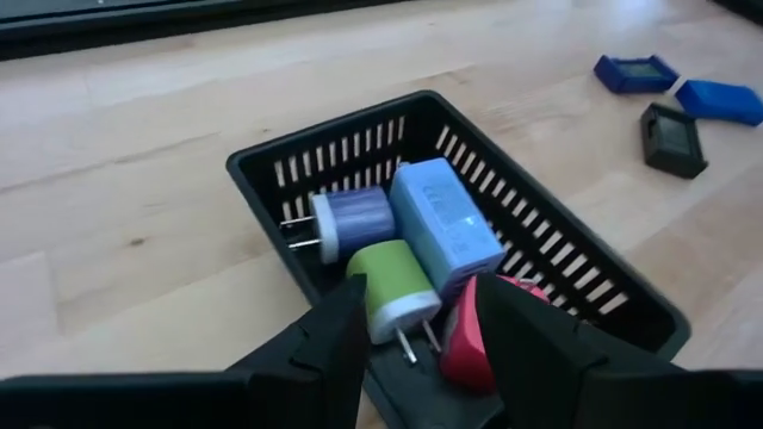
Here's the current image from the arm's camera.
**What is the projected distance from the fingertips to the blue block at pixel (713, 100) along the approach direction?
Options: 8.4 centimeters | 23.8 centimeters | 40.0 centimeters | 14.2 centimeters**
23.8 centimeters

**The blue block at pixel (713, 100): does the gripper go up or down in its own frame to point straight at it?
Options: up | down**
up

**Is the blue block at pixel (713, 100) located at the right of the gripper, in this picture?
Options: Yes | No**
Yes

